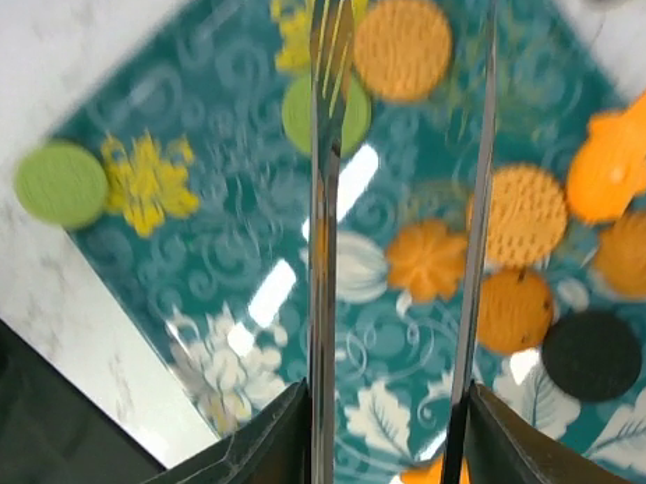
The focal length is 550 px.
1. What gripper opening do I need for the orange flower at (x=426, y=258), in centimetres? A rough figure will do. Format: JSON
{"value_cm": 4}
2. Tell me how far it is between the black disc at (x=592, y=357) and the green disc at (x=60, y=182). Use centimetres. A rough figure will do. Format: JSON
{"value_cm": 29}
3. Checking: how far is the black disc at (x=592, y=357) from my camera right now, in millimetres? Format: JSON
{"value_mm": 263}
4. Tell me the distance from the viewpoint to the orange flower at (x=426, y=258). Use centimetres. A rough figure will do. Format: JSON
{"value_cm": 27}
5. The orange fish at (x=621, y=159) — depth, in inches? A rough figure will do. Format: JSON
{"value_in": 9}
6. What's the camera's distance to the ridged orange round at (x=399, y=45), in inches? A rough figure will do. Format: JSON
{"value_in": 10}
